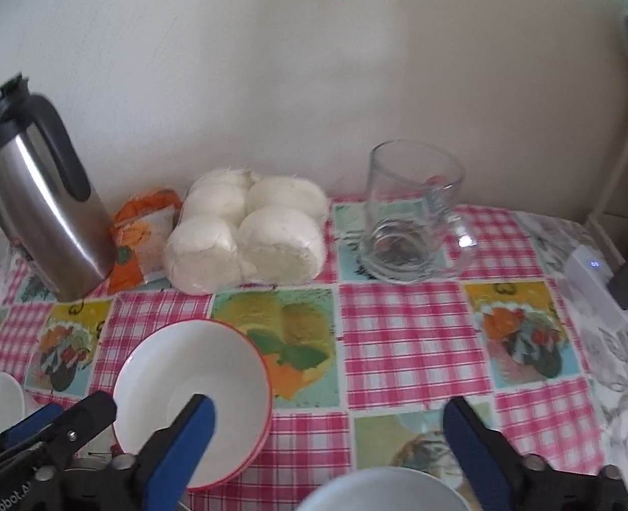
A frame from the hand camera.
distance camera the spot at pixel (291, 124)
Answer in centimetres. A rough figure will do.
about 36 centimetres
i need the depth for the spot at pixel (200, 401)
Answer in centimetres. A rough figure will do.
about 10 centimetres
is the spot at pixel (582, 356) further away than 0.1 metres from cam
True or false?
true
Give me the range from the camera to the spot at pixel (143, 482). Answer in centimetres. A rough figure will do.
about 6 centimetres
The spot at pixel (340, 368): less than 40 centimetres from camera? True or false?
true
